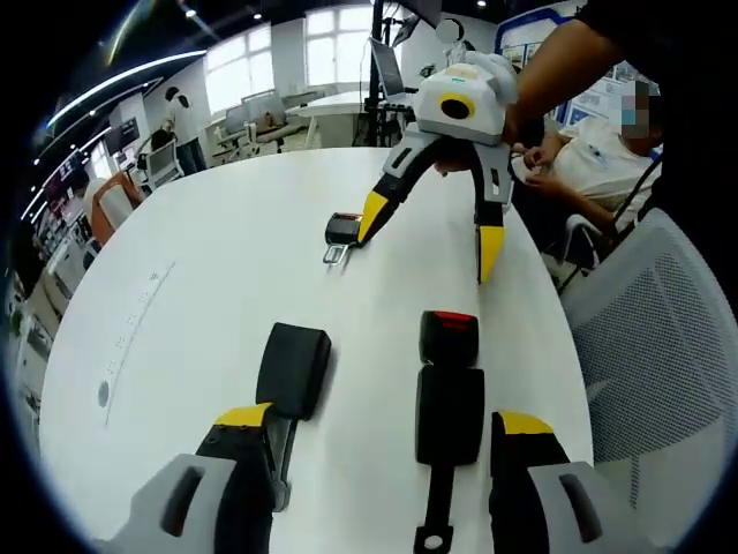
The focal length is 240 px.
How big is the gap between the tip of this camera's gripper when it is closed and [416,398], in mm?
66

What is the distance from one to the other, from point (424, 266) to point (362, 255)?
72 millimetres

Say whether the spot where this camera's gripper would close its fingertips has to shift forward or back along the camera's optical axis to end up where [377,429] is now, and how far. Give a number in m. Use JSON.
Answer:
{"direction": "forward", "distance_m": 0.048}

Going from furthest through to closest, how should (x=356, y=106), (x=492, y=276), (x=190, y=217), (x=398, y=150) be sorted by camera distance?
1. (x=356, y=106)
2. (x=190, y=217)
3. (x=492, y=276)
4. (x=398, y=150)

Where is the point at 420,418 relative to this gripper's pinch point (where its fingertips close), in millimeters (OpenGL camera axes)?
(23, -20, -31)

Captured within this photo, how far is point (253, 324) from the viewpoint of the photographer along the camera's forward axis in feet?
0.709

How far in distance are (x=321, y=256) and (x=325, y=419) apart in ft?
0.591

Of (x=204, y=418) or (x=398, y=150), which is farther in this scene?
(x=398, y=150)

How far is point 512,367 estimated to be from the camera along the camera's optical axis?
19.4cm

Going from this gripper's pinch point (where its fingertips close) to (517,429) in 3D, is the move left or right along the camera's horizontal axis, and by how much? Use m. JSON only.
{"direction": "right", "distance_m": 0.052}

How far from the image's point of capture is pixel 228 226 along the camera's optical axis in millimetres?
322

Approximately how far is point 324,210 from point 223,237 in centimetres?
16.2

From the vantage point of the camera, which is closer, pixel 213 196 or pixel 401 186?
pixel 401 186

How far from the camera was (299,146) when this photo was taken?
8.372 ft

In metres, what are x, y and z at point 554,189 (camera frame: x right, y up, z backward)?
(0.631, 0.394, -0.658)

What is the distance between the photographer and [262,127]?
220.5 centimetres

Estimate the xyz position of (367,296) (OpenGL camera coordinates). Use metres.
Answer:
(-0.012, 0.003, -0.242)

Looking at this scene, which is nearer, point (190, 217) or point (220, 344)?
point (220, 344)

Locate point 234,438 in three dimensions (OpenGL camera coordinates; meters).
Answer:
(-0.055, -0.053, -0.070)

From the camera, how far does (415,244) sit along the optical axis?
295mm

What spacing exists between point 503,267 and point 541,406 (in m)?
0.173

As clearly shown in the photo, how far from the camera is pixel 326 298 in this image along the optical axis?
0.239 meters

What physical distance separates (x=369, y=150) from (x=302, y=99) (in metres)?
3.833

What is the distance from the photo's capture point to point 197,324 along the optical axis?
211 mm

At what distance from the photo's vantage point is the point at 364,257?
276 millimetres

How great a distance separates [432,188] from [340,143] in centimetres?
264.9

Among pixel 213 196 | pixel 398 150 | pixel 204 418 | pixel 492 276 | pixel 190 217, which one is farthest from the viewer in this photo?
pixel 213 196
